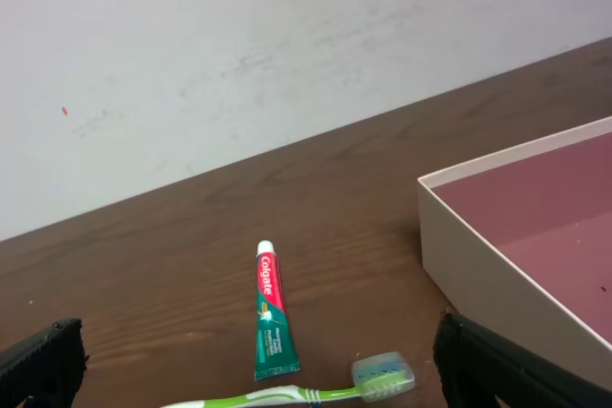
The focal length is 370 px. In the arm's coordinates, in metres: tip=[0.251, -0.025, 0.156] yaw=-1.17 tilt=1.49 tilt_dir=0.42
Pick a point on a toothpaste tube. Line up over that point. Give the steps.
Toothpaste tube: at (278, 362)
Where the gripper would land: below the picture
Offset right in the picture ~ -0.023 m
Offset up in the picture ~ 0.112 m
Picture right, in the arm's axes = (cos(yaw), sin(yaw)) = (cos(-1.17), sin(-1.17)) = (0.390, -0.921)
Picture up, in the arm's axes = (-sin(yaw), cos(yaw)) = (0.921, 0.390)
Move = offset right * picture right + offset up * picture up = -0.023 * (0.390, -0.921) + 0.112 * (0.921, 0.390) = (0.094, 0.065) m
New position = tip + move = (0.251, -0.025) + (0.094, 0.065) = (0.345, 0.040) m
Distance to move = sqrt(0.094**2 + 0.065**2) = 0.114 m
Lined up before the move (within 0.02 m)? 0.114 >= 0.02, so no
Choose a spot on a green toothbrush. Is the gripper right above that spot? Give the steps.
Green toothbrush: at (383, 379)
Where the gripper would land: below the picture
Offset right in the picture ~ 0.046 m
Offset up in the picture ~ 0.081 m
Picture right, in the arm's axes = (cos(yaw), sin(yaw)) = (cos(-1.17), sin(-1.17)) = (0.390, -0.921)
Picture up, in the arm's axes = (-sin(yaw), cos(yaw)) = (0.921, 0.390)
Move = offset right * picture right + offset up * picture up = 0.046 * (0.390, -0.921) + 0.081 * (0.921, 0.390) = (0.093, -0.011) m
New position = tip + move = (0.251, -0.025) + (0.093, -0.011) = (0.344, -0.036) m
Distance to move = sqrt(0.093**2 + (-0.011)**2) = 0.094 m
Lined up (within 0.02 m)? 0.094 >= 0.02, so no
